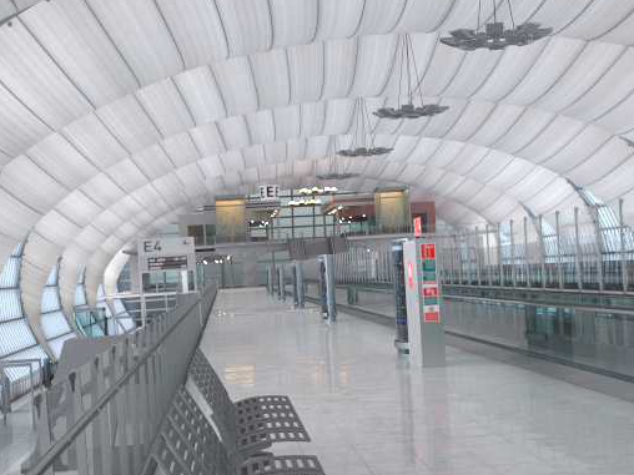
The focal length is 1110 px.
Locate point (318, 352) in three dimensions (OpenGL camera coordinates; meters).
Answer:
(0.04, -2.05, -19.72)

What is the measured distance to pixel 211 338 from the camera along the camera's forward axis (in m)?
26.1

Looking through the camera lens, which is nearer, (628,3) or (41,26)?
(41,26)

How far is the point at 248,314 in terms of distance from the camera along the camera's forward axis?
39.8 m

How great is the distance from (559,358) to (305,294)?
41.9 metres

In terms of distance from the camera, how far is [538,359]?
546 inches

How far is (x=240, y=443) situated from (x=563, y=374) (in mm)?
6928

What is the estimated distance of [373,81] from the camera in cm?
6447

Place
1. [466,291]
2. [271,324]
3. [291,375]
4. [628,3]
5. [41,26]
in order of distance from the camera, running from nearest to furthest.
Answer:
[291,375] < [466,291] < [271,324] < [41,26] < [628,3]

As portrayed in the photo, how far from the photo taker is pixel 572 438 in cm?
881

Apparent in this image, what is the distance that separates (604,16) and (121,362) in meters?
43.2

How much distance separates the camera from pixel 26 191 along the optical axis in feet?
203

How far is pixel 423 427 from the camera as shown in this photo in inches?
390

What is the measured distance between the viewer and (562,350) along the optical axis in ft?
43.3

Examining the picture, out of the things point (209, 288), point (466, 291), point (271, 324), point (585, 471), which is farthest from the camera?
point (209, 288)

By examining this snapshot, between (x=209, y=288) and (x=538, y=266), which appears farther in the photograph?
(x=209, y=288)

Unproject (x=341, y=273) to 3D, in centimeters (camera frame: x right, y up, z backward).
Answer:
(115, -171, -5187)

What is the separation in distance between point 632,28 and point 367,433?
42.1 m

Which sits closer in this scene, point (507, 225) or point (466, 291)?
point (507, 225)

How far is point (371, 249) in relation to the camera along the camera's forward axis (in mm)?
41042

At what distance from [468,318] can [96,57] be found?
93.7 feet

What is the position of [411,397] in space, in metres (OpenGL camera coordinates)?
(1.05, -1.77, -12.21)

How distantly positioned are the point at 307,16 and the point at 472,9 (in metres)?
7.10
